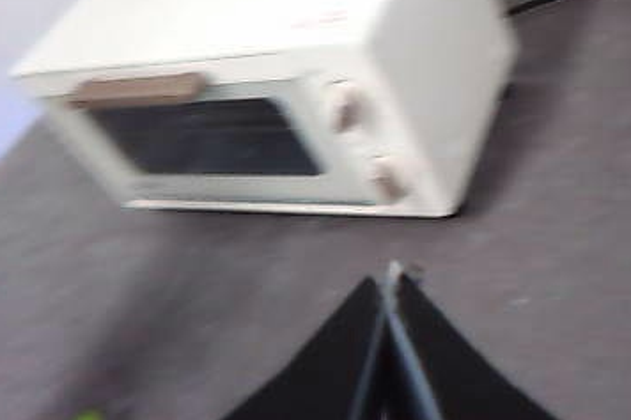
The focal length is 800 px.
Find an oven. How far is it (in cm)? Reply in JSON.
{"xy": [277, 55], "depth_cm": 53.9}
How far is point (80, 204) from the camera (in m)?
0.876
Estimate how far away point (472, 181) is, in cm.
67.4
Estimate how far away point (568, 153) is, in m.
0.655
